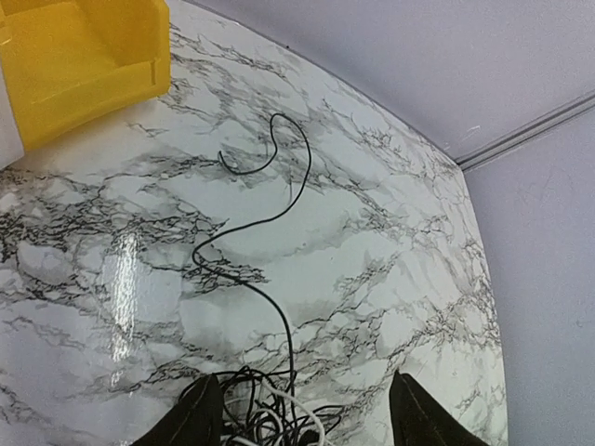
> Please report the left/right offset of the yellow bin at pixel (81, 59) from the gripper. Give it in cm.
Left: 18.8 centimetres.
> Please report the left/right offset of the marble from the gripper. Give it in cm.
Right: 7.7 centimetres.
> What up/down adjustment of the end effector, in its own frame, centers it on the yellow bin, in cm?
Up: 13.7 centimetres.
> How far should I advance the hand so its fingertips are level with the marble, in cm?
About 22.6 centimetres.
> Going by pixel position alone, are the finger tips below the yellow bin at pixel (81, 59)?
Yes.
